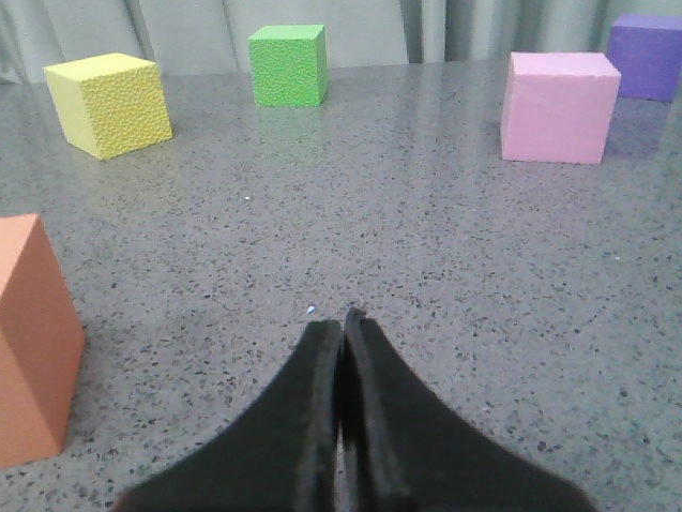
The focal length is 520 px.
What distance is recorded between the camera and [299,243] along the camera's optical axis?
28.1cm

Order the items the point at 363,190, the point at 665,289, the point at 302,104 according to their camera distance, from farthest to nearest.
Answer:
the point at 302,104, the point at 363,190, the point at 665,289

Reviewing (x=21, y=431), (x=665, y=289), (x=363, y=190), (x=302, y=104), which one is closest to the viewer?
(x=21, y=431)

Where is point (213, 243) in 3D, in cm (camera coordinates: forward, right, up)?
(28.4, -6.9, 0.7)

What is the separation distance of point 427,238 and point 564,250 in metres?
0.068

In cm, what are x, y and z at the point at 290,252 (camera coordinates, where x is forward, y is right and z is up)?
(27.4, -2.6, 0.2)

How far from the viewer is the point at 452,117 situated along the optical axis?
439 mm

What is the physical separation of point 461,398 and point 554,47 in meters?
0.551

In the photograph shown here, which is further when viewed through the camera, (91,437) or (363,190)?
(363,190)

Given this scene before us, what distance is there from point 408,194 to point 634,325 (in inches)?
5.80

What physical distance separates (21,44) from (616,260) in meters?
0.608

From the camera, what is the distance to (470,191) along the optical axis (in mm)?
324

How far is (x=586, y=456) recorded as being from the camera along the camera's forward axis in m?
0.169

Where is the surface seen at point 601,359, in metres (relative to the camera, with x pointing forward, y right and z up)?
(0.203, 0.099, -0.039)

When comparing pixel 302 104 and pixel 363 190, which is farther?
pixel 302 104

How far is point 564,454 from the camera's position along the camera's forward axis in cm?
17.0

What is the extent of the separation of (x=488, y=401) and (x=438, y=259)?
0.090 meters

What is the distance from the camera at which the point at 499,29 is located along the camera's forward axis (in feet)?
1.975

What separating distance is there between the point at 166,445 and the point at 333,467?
0.367 ft

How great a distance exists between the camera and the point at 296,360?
0.098 meters

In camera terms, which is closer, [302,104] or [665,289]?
[665,289]

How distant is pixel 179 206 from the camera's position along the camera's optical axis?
32.3cm

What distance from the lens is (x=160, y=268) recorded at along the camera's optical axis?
0.875 ft
